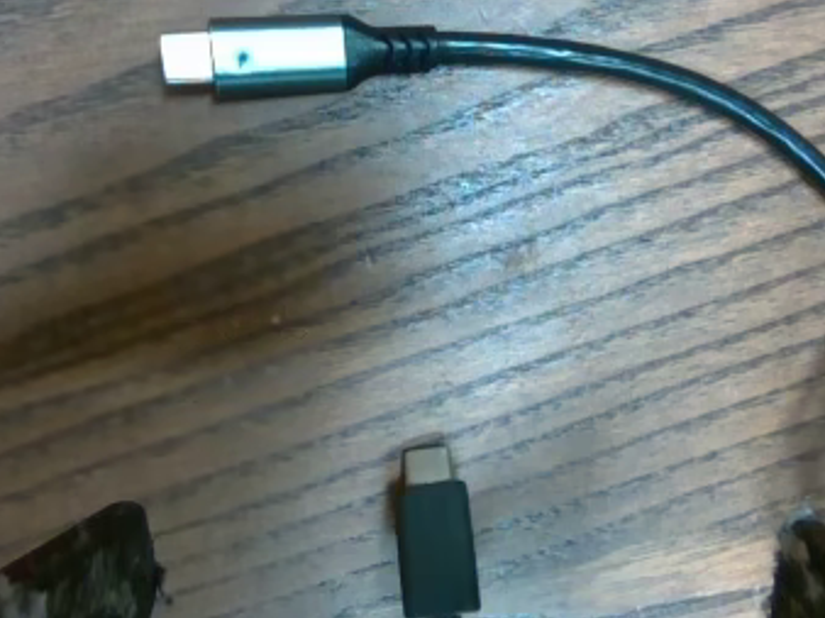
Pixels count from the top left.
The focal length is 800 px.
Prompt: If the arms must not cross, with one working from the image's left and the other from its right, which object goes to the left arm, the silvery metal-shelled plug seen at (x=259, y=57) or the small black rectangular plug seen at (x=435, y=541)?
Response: The silvery metal-shelled plug.

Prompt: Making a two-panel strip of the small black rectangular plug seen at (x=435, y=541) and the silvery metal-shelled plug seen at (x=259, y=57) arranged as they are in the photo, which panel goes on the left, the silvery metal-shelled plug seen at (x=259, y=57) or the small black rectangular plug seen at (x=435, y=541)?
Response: The silvery metal-shelled plug.

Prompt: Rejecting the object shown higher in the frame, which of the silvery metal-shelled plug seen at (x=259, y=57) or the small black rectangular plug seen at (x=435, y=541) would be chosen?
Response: The small black rectangular plug.

